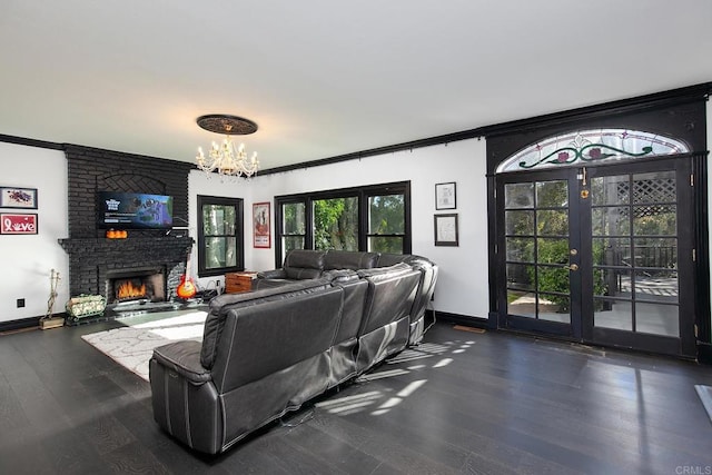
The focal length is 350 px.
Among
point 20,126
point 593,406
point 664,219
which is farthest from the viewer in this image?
point 20,126

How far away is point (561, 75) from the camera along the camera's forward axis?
10.3 feet

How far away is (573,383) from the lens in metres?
3.04

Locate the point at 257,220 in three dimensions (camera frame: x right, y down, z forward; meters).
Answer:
(-2.19, -0.37, 7.84)

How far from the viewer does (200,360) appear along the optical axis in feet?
6.83

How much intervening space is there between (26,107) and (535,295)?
616cm

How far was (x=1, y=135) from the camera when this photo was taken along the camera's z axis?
4.74 meters

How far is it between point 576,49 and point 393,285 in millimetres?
2373

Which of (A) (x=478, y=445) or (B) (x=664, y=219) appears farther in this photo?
(B) (x=664, y=219)

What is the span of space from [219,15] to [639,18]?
2.72m

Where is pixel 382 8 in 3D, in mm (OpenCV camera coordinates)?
(161, -1414, 2174)

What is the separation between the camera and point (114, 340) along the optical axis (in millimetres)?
4285

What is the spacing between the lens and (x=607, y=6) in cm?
219

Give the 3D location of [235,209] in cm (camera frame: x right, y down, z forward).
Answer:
(-268, -62, 783)

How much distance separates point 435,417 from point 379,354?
0.98 m

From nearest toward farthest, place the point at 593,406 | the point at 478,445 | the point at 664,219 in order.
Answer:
the point at 478,445 < the point at 593,406 < the point at 664,219

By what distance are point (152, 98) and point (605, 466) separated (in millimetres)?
4607

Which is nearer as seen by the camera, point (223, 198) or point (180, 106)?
point (180, 106)

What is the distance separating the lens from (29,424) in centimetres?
245

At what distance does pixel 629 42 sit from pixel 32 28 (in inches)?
164

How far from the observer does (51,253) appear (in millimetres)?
5227

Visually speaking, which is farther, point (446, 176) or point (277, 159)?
point (277, 159)

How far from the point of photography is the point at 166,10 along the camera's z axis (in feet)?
7.08
